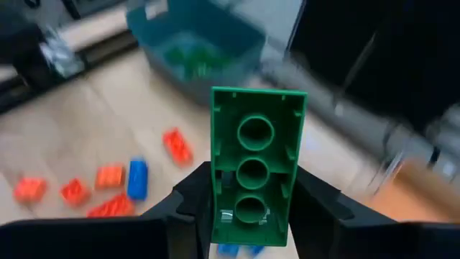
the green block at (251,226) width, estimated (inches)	1.3
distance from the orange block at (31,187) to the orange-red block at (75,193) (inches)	2.9
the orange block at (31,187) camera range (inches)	14.4
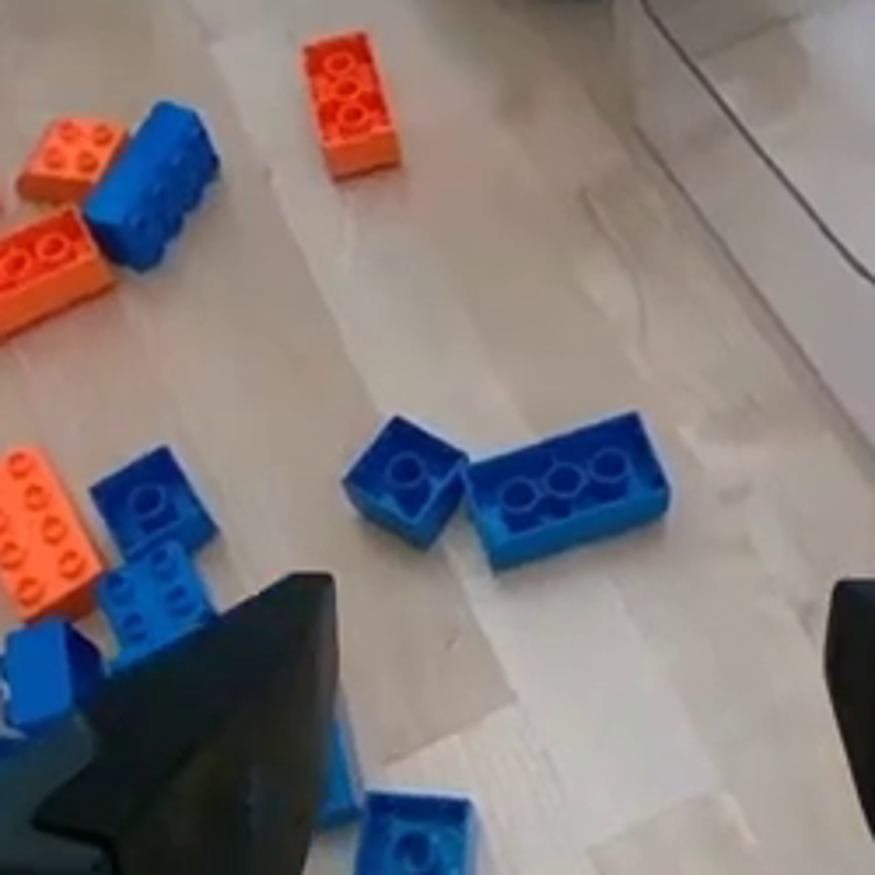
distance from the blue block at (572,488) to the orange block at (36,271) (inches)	9.2
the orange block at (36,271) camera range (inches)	17.8
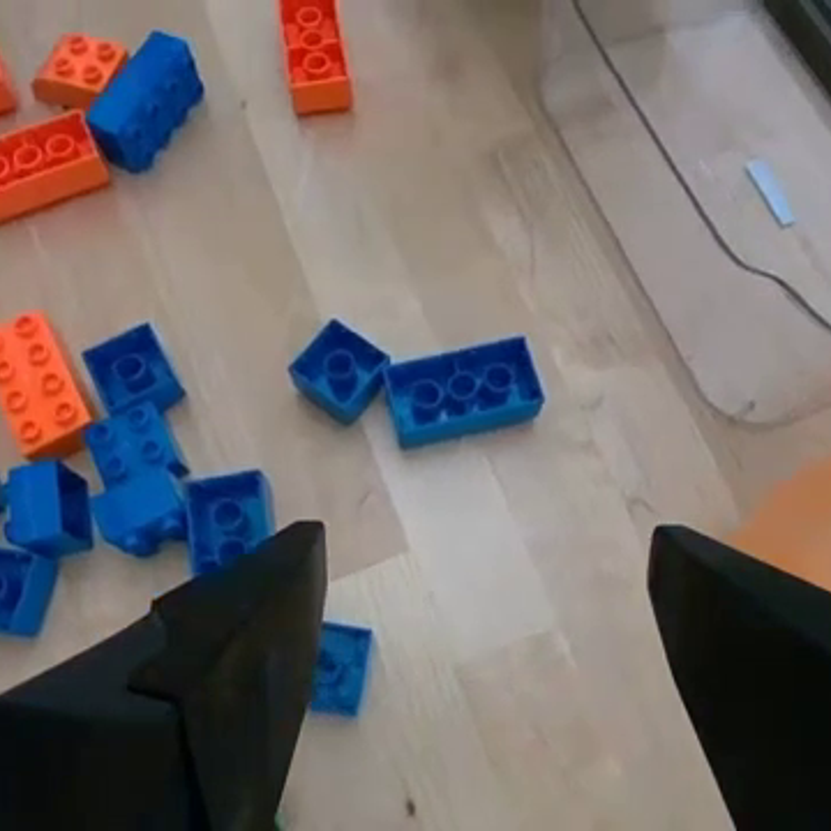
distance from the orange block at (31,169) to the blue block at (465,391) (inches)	9.3
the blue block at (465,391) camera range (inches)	13.0
